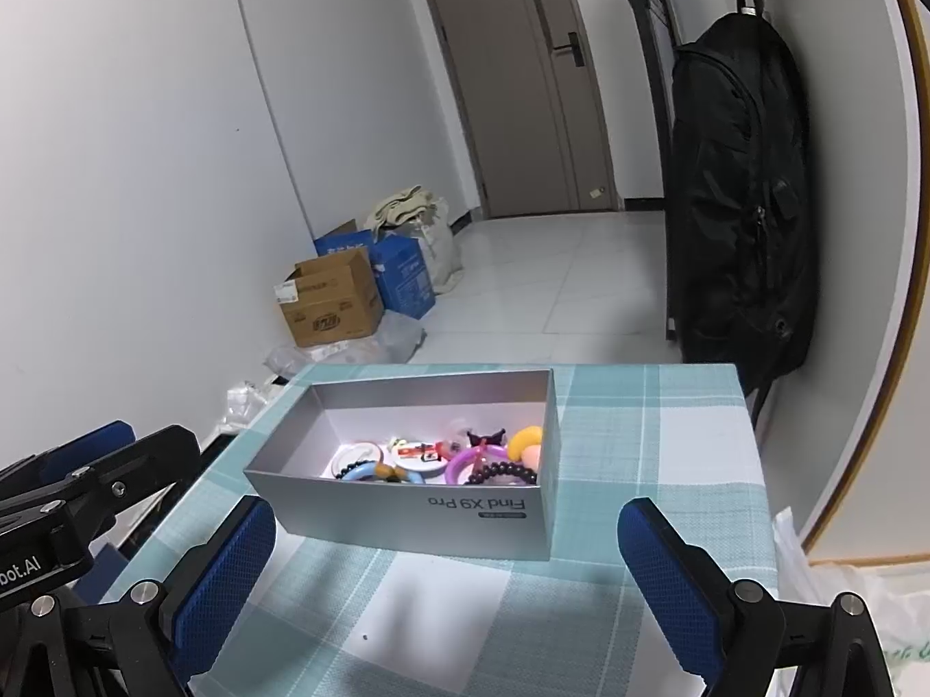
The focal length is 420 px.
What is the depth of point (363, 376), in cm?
42.8
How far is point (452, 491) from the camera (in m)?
0.19
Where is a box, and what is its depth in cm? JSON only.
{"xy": [439, 519], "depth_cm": 20.7}
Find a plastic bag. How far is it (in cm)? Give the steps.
Position in the image: (397, 337)
Edges: (269, 355), (424, 333)
Span in pixels = √((424 − 269)² + (355 − 333)²) = 157 px
Actual span ≈ 48.8 cm
Distance = focal length × actual span / span in pixels = 420 × 48.8 / 157 = 130.5 cm
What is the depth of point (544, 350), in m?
1.17
